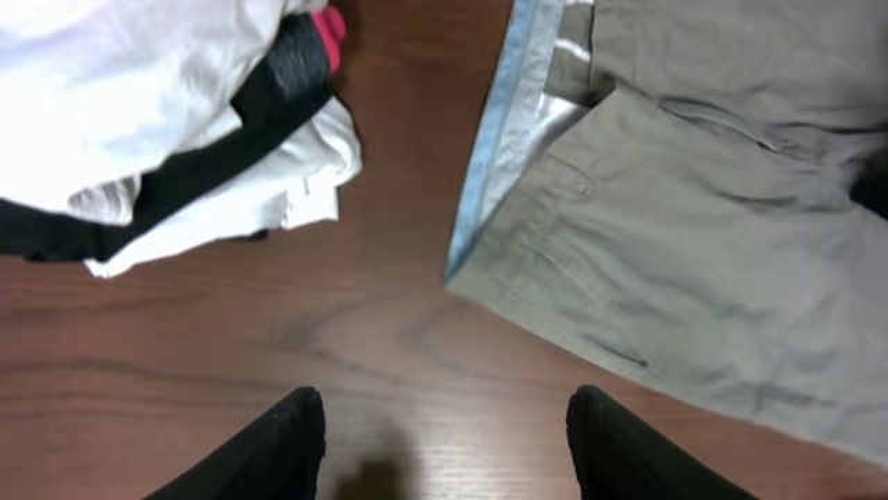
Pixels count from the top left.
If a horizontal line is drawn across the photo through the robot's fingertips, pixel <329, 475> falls below it.
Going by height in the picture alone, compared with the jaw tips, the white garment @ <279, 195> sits higher.
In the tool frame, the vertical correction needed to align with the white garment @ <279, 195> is 31mm down.
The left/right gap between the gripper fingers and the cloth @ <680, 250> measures 197mm right.
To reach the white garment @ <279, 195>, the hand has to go left.
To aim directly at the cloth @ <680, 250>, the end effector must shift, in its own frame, down.
